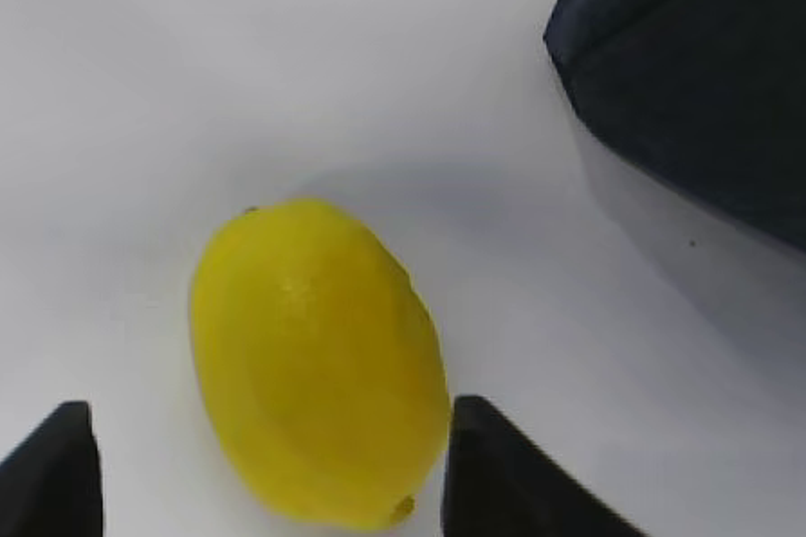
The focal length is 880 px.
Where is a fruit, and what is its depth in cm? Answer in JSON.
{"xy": [320, 363], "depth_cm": 16.8}
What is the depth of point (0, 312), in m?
0.212
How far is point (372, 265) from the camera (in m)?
0.180
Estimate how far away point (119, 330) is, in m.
0.216
